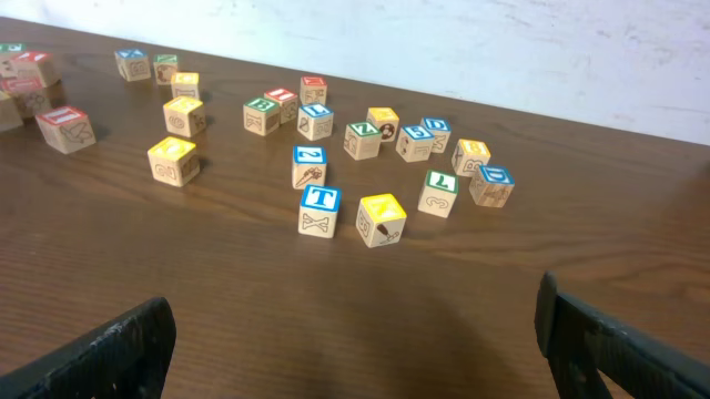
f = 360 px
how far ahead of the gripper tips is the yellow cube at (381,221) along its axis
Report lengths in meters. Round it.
0.18 meters
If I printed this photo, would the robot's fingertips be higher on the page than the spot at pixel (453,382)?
yes
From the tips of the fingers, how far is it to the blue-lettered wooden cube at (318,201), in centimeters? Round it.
19 centimeters
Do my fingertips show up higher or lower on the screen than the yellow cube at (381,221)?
lower
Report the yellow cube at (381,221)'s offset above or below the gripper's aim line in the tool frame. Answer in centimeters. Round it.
6 centimeters down
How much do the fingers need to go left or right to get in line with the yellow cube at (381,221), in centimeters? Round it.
2 centimeters to the right
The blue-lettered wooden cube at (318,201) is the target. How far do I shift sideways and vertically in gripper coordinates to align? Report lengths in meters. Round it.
0.03 meters to the left, then 0.05 meters down
